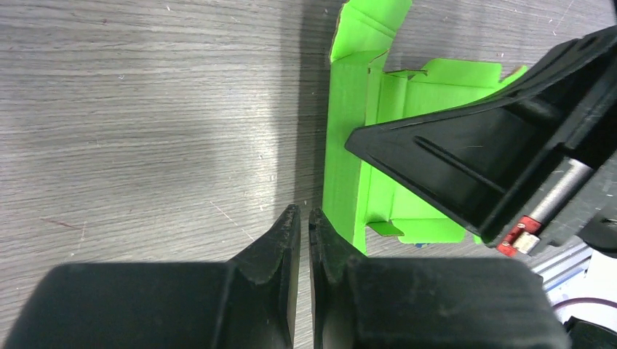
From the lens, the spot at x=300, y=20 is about 19.5 cm away.
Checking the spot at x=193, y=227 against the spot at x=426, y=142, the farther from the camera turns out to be the spot at x=193, y=227.
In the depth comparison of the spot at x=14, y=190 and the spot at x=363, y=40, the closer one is the spot at x=14, y=190.
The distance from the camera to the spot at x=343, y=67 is 17.2 cm.
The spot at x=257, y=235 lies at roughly 22.0 cm from the camera.
